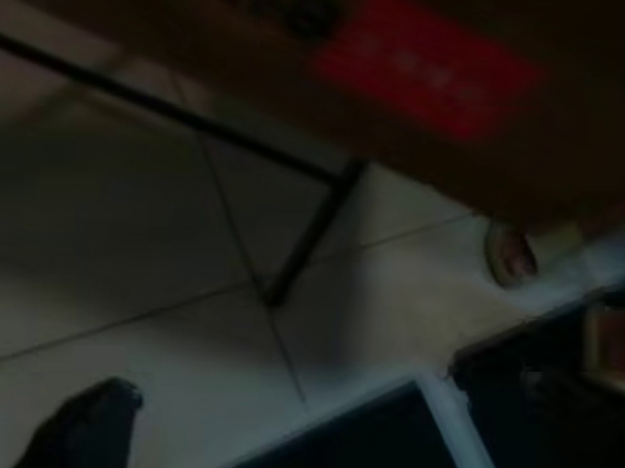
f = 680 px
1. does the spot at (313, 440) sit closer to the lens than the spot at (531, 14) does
no
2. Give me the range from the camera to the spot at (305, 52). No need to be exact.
The depth is 14 inches.
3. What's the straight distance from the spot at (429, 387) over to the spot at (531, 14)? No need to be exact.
approx 25 inches
